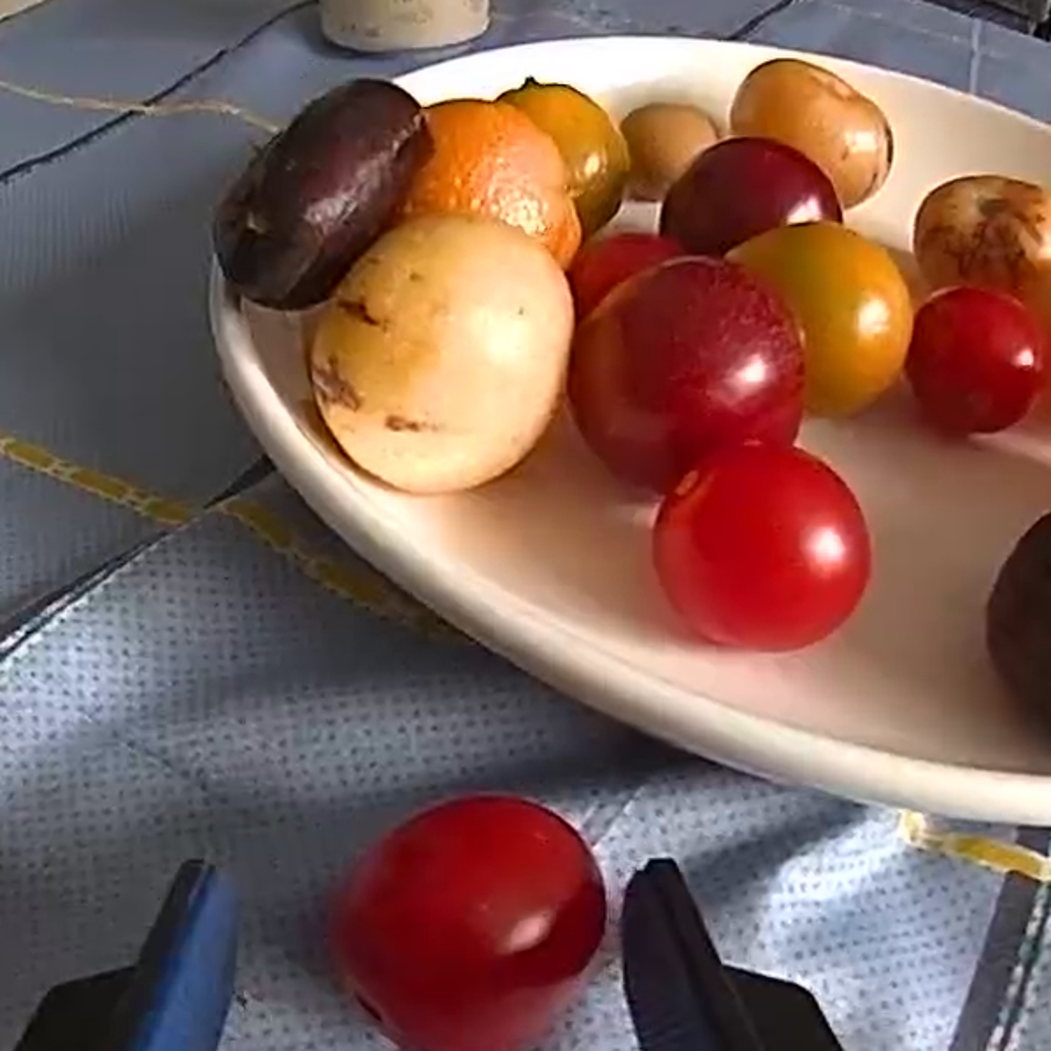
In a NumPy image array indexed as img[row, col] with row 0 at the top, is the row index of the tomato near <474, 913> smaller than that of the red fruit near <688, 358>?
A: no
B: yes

A

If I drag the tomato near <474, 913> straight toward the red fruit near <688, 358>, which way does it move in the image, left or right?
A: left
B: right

B

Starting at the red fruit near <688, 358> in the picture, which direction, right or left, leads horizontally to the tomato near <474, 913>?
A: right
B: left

B

